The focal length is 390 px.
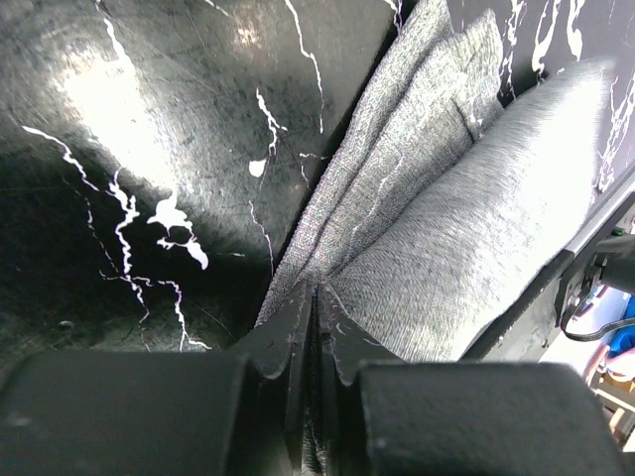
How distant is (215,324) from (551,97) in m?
0.19

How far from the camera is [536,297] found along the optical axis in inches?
14.09

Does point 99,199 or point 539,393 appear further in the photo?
point 99,199

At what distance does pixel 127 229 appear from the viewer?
10.4 cm

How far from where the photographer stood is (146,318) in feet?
0.38

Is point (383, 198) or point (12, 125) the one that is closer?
point (12, 125)

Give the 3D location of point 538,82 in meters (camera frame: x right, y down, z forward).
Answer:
(0.129, -0.093, 0.225)

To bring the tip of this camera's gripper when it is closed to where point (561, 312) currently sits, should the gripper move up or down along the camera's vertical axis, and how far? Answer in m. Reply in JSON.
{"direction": "down", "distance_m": 0.055}

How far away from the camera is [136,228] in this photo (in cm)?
10.6

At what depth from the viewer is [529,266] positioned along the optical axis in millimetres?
174

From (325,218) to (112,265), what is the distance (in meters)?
0.07

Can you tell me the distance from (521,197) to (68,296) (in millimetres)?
172

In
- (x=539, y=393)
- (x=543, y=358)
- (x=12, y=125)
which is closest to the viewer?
(x=539, y=393)

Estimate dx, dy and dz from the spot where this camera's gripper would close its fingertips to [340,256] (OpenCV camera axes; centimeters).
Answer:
(1.1, -1.3, 0.8)

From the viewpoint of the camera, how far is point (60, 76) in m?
0.08

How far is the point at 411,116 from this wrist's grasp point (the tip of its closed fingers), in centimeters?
8.0

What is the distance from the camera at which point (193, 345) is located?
13.1 centimetres

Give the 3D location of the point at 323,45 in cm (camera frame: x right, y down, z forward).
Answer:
(0.2, -6.4, 12.4)

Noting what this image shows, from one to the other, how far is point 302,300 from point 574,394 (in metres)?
0.10

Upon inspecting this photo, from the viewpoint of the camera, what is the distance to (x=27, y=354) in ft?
0.32

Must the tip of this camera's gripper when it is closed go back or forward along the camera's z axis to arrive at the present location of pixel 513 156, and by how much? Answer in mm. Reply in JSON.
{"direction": "forward", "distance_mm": 24}

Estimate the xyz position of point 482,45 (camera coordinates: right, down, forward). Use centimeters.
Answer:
(7.4, -8.9, 17.3)

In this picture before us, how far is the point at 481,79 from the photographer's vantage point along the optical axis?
18.0 centimetres

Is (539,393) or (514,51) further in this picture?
(514,51)

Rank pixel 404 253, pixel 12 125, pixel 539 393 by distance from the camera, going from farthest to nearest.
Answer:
1. pixel 404 253
2. pixel 12 125
3. pixel 539 393

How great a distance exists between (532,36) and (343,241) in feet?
0.52

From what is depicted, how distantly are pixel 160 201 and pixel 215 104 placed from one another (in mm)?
31
